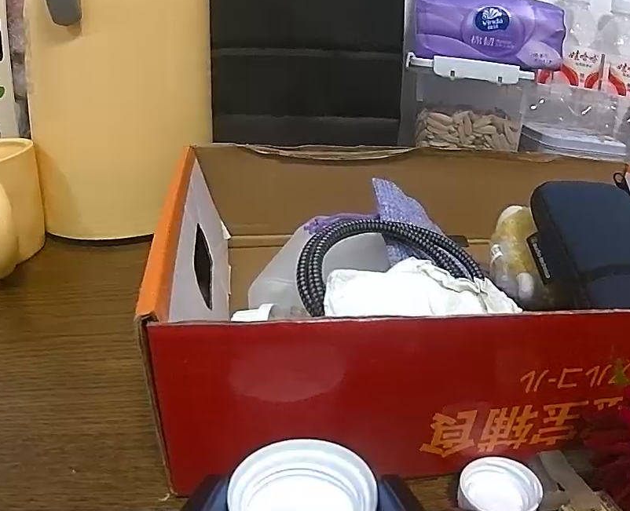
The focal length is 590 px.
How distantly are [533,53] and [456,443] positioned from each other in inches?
16.37

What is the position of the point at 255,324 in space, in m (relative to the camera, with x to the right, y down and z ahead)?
(-0.016, 0.019, 0.159)

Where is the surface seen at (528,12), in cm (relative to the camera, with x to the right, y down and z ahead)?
(18.9, -22.4, 47.3)

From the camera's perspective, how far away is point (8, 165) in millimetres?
344

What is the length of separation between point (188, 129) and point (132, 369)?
209 millimetres

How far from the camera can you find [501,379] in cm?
18.0

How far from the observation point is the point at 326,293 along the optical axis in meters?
0.220

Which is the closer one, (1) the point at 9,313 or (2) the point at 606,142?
(1) the point at 9,313

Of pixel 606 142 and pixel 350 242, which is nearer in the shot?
pixel 350 242

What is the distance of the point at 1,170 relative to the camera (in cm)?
33.7

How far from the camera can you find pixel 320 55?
510mm

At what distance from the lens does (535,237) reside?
294 mm

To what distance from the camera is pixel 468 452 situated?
194 millimetres

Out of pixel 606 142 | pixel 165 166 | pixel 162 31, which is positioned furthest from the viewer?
pixel 606 142

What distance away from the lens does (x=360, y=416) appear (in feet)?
0.586

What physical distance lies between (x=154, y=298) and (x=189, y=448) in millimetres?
50

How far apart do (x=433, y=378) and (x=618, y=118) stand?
587 mm

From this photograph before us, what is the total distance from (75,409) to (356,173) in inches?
9.17

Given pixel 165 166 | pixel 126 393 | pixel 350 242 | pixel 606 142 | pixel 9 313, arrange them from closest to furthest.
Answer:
pixel 126 393, pixel 350 242, pixel 9 313, pixel 165 166, pixel 606 142

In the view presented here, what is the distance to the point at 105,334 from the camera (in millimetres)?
288

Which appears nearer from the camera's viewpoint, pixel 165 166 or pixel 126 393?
pixel 126 393

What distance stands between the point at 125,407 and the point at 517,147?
0.436 meters

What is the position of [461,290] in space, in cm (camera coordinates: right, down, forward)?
(6.2, 1.4, 24.3)
